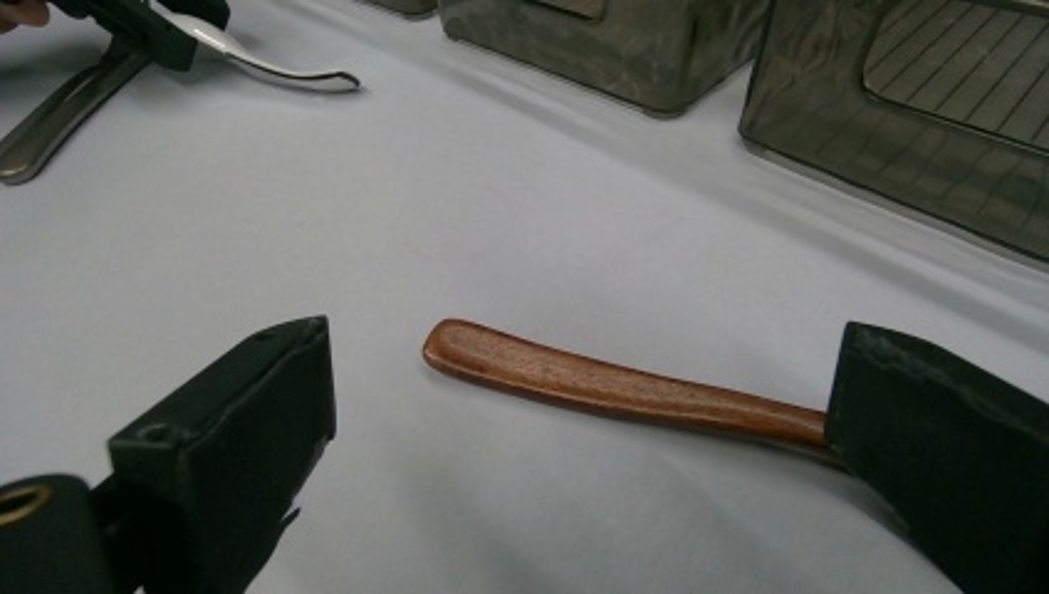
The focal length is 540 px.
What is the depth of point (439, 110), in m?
0.241
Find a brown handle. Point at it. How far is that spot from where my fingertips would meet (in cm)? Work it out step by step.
Where the fingertips would meet: at (566, 328), depth ≈ 11.2 cm
Brown handle: at (483, 355), depth ≈ 14.5 cm
Forward = object depth - fingertip depth = 14.5 - 11.2 = 3.3 cm
Right of the fingertips ≈ -2.0 cm
Down from the fingertips ≈ 0.9 cm
Distance = √(forward² + right² + down²) = √(3.3² + (-2.0)² + 0.9²) = 4.0 cm
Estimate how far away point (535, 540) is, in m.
0.118
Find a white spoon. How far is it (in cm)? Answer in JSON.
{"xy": [332, 80], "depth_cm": 27.0}
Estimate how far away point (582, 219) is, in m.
0.185
